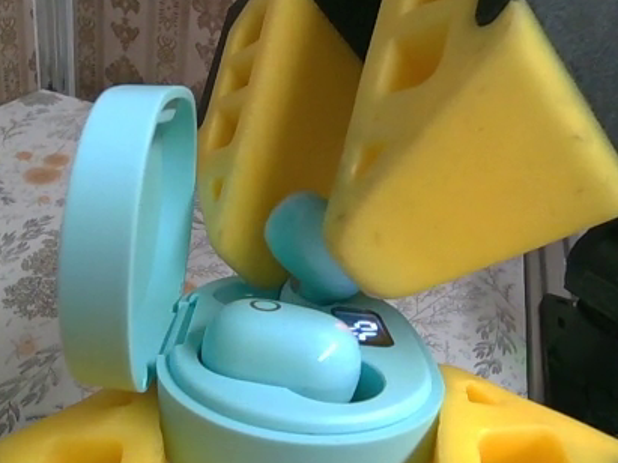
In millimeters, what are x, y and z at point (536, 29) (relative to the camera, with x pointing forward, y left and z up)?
(66, -26, 23)

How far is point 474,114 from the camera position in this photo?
7.0 centimetres

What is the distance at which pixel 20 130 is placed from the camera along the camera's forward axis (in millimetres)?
727

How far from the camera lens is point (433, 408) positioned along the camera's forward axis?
7.4 centimetres

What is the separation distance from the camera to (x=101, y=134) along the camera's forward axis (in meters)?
0.061

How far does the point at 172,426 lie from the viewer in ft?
0.230

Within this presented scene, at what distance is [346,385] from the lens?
74mm

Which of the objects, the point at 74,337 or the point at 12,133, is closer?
the point at 74,337

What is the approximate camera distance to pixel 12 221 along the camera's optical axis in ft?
1.854

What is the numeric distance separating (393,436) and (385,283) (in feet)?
0.072

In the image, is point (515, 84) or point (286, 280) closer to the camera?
point (515, 84)

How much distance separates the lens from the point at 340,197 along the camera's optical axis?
3.15 inches

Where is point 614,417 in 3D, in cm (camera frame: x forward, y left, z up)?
(46.6, -23.3, -14.1)

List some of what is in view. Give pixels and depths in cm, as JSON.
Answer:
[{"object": "teal charging case", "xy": [296, 438], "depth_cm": 6.5}]

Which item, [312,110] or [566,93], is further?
[312,110]

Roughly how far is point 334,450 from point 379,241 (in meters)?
0.027

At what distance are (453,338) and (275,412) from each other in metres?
0.487

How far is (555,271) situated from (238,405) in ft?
2.130
